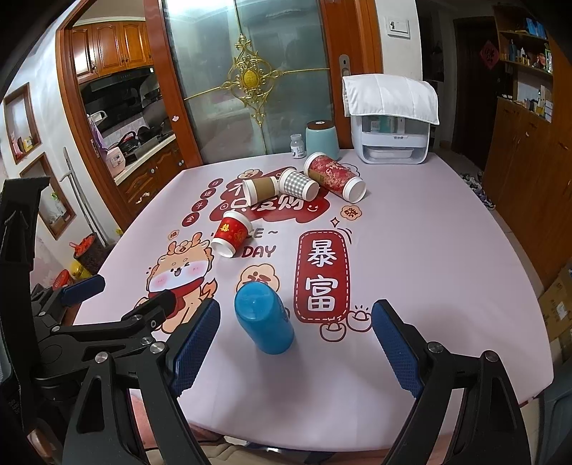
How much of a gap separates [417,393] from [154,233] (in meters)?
0.711

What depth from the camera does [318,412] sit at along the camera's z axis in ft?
0.755

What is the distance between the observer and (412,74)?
540mm

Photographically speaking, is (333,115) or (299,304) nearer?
(299,304)

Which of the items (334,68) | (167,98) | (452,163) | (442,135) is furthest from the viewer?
(442,135)

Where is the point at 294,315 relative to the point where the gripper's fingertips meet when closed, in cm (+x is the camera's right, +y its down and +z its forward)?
(-0.4, 7.6, 21.3)

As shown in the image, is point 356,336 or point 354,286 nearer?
point 356,336

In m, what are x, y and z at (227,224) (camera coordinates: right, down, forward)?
(-0.140, -0.044, 0.435)

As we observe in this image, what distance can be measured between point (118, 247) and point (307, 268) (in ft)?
2.085

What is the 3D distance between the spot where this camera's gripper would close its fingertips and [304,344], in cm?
20.9

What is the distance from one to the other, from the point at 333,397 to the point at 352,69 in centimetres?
92.1

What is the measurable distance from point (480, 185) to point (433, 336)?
229.1 centimetres

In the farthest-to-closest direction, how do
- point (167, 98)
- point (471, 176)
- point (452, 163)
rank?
point (452, 163), point (471, 176), point (167, 98)

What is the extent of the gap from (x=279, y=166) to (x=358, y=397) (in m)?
0.717

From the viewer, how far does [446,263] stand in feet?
1.194

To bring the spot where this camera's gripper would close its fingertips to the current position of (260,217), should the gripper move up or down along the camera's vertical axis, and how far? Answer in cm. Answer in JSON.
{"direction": "up", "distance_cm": 10.6}

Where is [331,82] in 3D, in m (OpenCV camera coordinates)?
(0.131, -0.606, 0.645)

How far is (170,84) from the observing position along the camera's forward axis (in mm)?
619

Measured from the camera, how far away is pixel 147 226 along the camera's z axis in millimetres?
611

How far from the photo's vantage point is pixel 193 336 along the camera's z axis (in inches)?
3.53

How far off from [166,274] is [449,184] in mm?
842

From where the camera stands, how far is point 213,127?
815 millimetres

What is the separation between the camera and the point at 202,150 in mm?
892

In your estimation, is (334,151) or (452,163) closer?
(334,151)

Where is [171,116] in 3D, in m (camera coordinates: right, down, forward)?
(-0.548, -0.568, 0.727)

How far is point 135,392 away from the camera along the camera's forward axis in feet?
0.804

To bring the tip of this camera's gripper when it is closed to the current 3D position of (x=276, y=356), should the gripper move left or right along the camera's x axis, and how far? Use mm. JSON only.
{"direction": "left", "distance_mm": 31}
